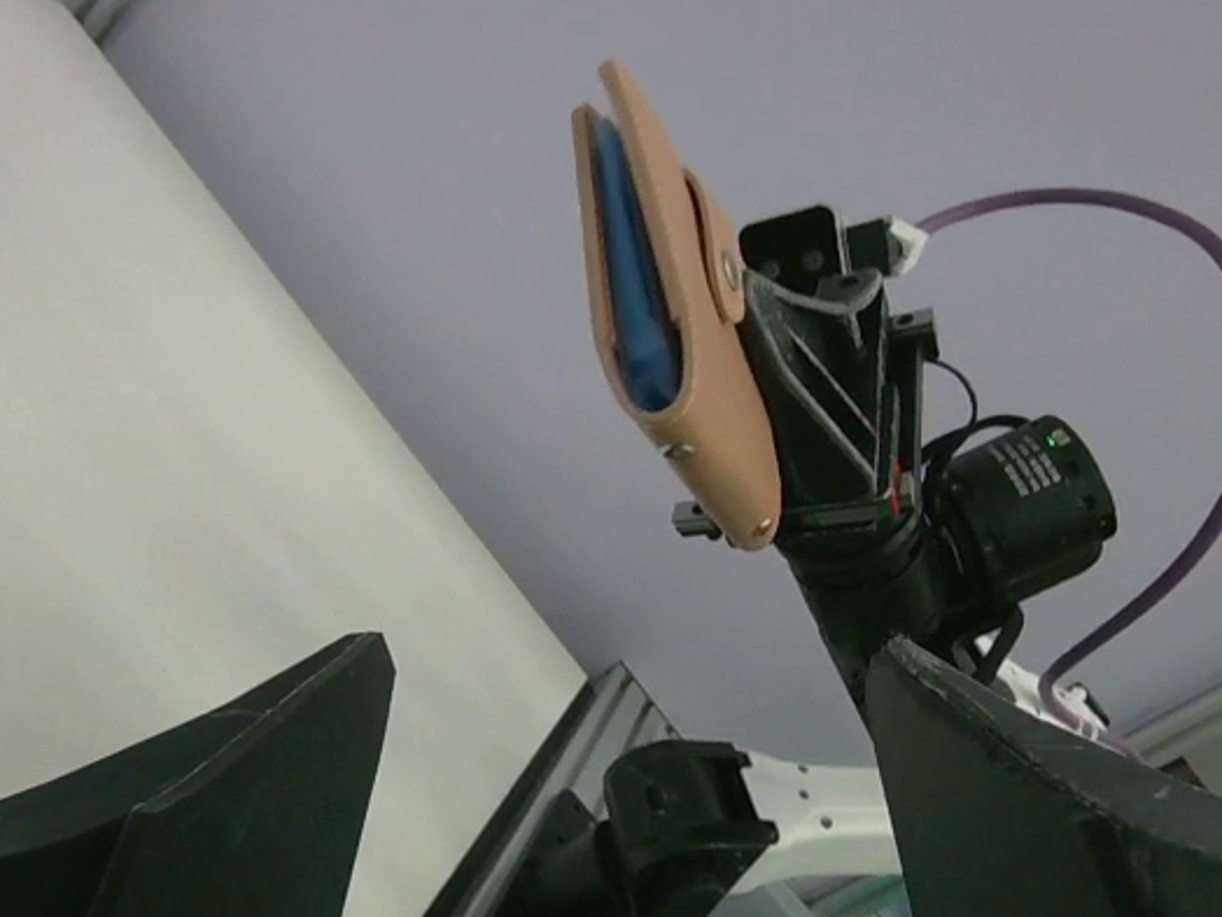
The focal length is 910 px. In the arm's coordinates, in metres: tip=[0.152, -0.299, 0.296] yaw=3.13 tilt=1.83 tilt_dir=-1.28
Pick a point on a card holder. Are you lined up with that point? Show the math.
Card holder: pixel (710, 358)
Going straight down, the gripper lands: below the picture
Offset right in the picture ≈ -0.012 m
Offset up in the picture ≈ 0.064 m
Picture right, in the arm's axes = (cos(yaw), sin(yaw)) = (cos(3.13), sin(3.13)) = (-1.000, 0.012)
Picture up, in the arm's axes = (-sin(yaw), cos(yaw)) = (-0.012, -1.000)
Move = offset right × picture right + offset up × picture up = -0.012 × (-1.000, 0.012) + 0.064 × (-0.012, -1.000) = (0.011, -0.064) m
Target = tip + move = (0.152, -0.299) + (0.011, -0.064) = (0.163, -0.363) m
Length of the move = √(0.011² + (-0.064)²) = 0.065 m
Lined up (within 0.02 m)? 0.065 ≥ 0.02, so no
